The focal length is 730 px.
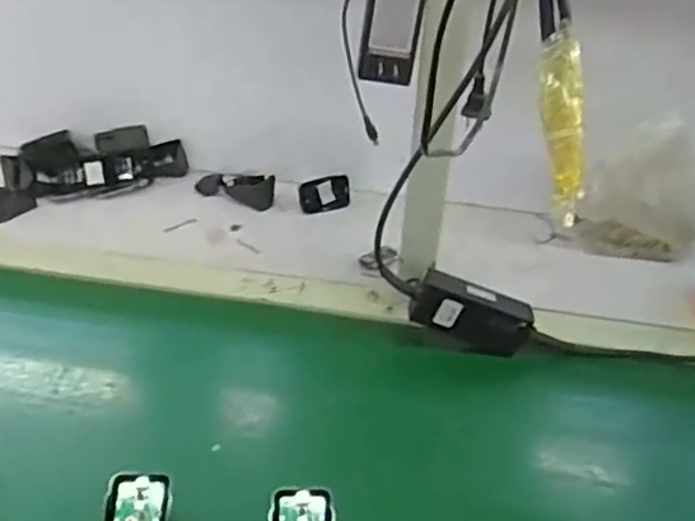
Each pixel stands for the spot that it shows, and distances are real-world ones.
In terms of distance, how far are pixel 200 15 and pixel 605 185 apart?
0.571 metres

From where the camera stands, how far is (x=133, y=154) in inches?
39.84

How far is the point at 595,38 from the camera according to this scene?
0.909m

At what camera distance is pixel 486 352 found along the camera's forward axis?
0.736 meters

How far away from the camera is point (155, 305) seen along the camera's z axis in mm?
763

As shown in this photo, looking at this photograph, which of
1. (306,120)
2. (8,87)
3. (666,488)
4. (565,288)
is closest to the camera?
(666,488)

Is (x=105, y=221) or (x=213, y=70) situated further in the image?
(x=213, y=70)

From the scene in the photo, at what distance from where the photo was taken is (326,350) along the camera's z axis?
0.767m

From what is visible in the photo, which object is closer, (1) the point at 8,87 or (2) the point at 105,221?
(2) the point at 105,221

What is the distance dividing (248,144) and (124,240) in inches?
9.94

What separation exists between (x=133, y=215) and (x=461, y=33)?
1.607ft

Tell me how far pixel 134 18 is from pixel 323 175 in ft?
1.133

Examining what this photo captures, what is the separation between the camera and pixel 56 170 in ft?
3.099

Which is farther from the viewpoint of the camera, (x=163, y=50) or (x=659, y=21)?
(x=163, y=50)

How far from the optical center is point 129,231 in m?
0.897

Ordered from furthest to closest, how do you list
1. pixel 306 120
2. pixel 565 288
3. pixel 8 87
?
pixel 8 87
pixel 306 120
pixel 565 288

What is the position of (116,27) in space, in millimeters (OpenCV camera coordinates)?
(-327, -329, 1046)

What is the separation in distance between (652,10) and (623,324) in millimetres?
345

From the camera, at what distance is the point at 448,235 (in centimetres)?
101.8

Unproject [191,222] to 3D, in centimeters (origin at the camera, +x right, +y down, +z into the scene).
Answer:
(-19.4, -4.7, 91.7)

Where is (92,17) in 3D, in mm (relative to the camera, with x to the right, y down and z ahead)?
(-361, -344, 1047)

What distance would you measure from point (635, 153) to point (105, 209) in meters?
0.646

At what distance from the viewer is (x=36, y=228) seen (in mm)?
882
